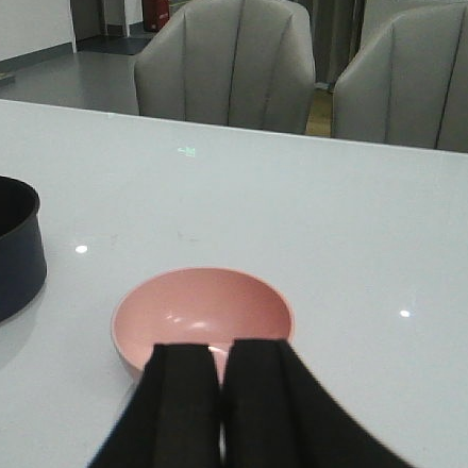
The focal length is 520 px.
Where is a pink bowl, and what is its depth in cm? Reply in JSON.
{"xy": [202, 307], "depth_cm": 43.9}
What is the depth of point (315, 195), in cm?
69.1
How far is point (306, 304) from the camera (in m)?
0.490
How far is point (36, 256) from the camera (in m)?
0.490
